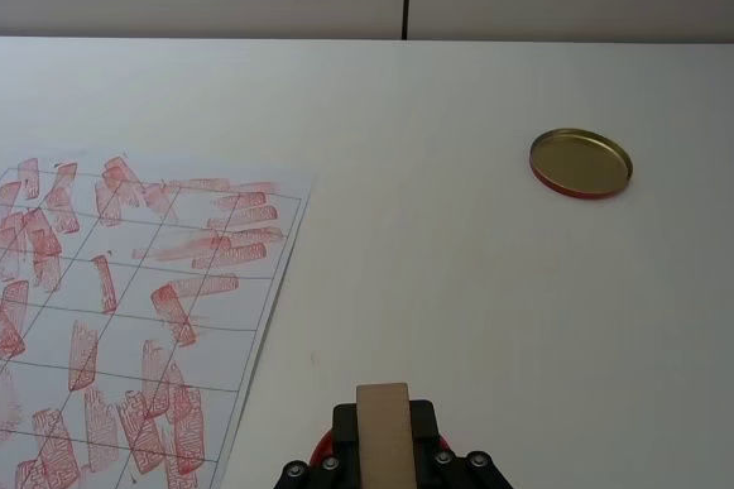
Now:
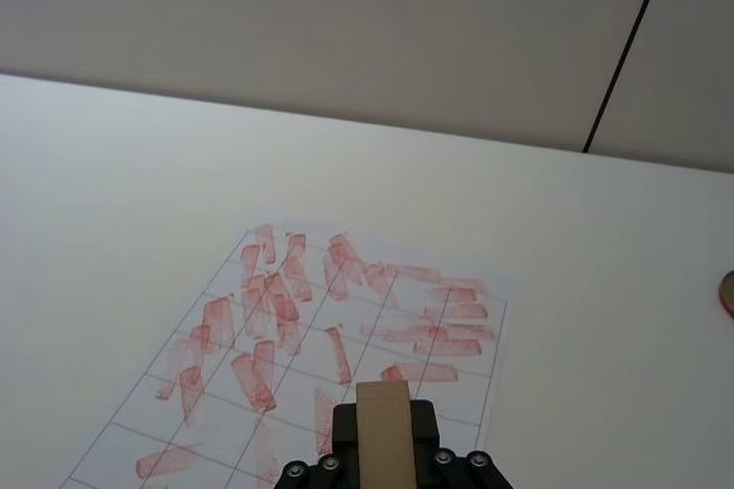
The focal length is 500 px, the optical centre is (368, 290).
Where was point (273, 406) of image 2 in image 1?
[22, 349]
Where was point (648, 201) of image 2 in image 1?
[464, 79]
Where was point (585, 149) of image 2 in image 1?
[404, 37]
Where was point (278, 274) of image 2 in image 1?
[40, 209]
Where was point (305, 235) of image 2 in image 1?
[76, 163]
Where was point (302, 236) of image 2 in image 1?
[73, 165]
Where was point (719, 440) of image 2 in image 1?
[515, 302]
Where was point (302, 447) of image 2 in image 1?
[51, 388]
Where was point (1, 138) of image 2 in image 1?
out of view
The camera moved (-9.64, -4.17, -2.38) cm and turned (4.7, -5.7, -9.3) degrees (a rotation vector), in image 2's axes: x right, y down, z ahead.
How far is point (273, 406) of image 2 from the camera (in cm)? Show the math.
In image 1: (22, 349)
Lens distortion: small
Without the rotation = (22, 349) rotated by (-4.7, 5.7, 9.3) degrees = (81, 336)
Parallax in x = 81 - 273 = -192 px
Pixels from centre = 81 - 368 = -287 px
Depth = (focal length * move right - pixels from centre * move ahead) / parallax = (500 * (-9.64) - (-287) * (-2.38)) / (-192) = (-4820 - 683.06) / (-192) = -5503.06 / (-192) = 28.7 cm
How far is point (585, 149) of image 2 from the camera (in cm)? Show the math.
In image 1: (404, 37)
Lens distortion: small
Without the rotation = (404, 37) rotated by (-4.7, 5.7, 9.3) degrees = (489, 96)
Parallax in x = 489 - 585 = -96 px
Pixels from centre = 489 - 368 = 121 px
Depth = (focal length * move right - pixels from centre * move ahead) / parallax = (500 * (-9.64) - 121 * (-2.38)) / (-96) = (-4820 - (-287.98)) / (-96) = -4532.02 / (-96) = 47.2 cm
